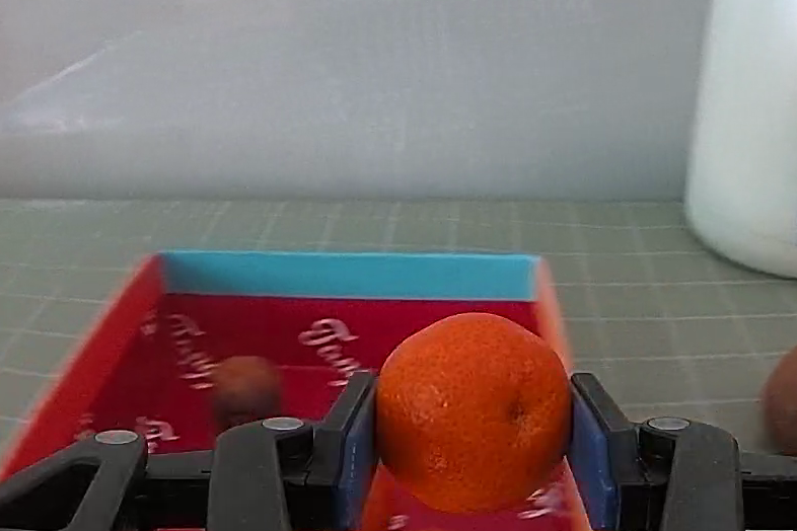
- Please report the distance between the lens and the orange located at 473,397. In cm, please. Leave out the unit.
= 12.0
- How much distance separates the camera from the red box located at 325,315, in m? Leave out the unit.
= 0.315
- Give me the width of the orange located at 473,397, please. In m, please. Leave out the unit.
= 0.033
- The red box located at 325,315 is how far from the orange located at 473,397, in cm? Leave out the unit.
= 20.5
